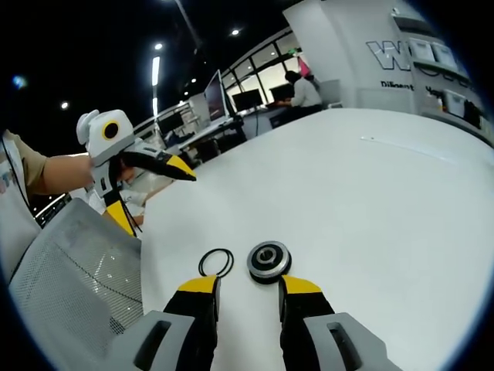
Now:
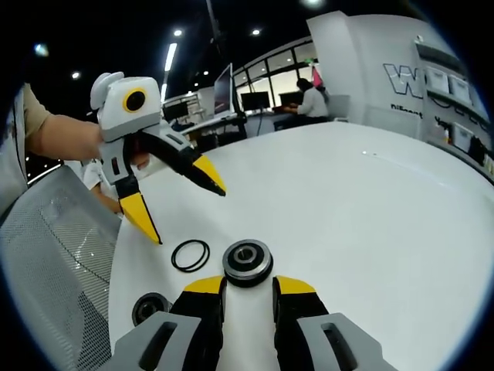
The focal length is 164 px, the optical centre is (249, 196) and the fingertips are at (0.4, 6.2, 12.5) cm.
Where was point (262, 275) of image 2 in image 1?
[282, 272]
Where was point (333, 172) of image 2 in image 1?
[335, 163]
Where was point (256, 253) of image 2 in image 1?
[276, 252]
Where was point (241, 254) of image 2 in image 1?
[263, 255]
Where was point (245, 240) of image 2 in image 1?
[265, 242]
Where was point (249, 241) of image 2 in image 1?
[268, 243]
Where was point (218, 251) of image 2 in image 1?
[241, 256]
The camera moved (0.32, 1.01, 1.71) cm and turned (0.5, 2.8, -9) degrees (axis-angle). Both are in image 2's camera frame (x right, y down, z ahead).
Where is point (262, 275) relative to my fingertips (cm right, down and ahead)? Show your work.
Match in image 1: (282, 272)
Lens distortion: small
With the camera's turn undone = (282, 272) rotated by (-0.5, -2.8, 9) degrees = (262, 277)
Disparity in y = 277 - 275 = 2 px, too small to triangulate
Estimated depth: about 12.0 cm
Right of the camera: about 1.0 cm
Down from the camera: about 6.3 cm
Offset = (right, down, depth) - fingertips = (1.0, 6.3, 12.0) - (0.4, 6.2, 12.5) = (0.6, 0.1, -0.5) cm
Between the fingers? yes
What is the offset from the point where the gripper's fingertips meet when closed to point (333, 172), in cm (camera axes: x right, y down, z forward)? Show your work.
Match in image 1: (335, 163)
Lens distortion: too large to triangulate
Estimated depth: about 27.5 cm
Right of the camera: about 15.8 cm
Down from the camera: about -4.5 cm
Offset = (right, down, depth) - fingertips = (15.8, -4.5, 27.5) - (0.4, 6.2, 12.5) = (15.4, -10.7, 15.0) cm
Between the fingers? no
